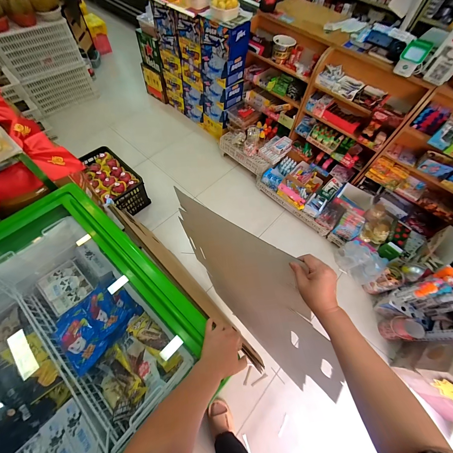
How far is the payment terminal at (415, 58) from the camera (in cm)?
108.6
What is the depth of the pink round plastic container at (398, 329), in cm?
126.6
